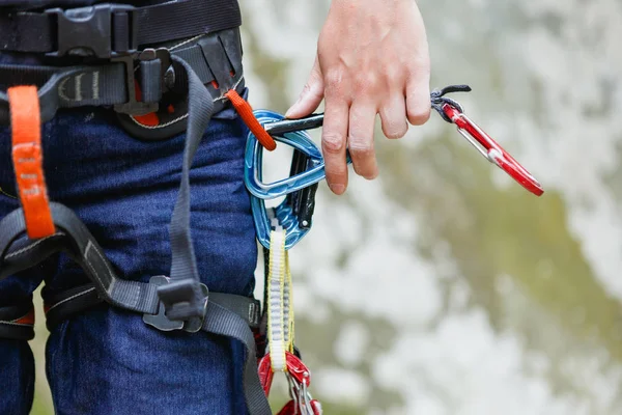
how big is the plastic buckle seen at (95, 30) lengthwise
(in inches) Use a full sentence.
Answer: Based on the photo, the length of the plastic buckle seen at (95, 30) is estimated at 2.3 inches.
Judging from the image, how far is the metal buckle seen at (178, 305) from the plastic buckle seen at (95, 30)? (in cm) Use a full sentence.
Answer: The straight-line distance between the metal buckle seen at (178, 305) and the plastic buckle seen at (95, 30) is 20.8 centimetres.
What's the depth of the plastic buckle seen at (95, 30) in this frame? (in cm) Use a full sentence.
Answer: Relative to the camera, the plastic buckle seen at (95, 30) sits at a depth of 83.3 centimetres.
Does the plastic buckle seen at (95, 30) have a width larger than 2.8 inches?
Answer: No.
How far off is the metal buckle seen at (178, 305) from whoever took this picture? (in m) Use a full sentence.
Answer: In this image, the depth of the metal buckle seen at (178, 305) is roughly 0.837 metres.
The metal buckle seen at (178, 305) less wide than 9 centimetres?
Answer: Yes.
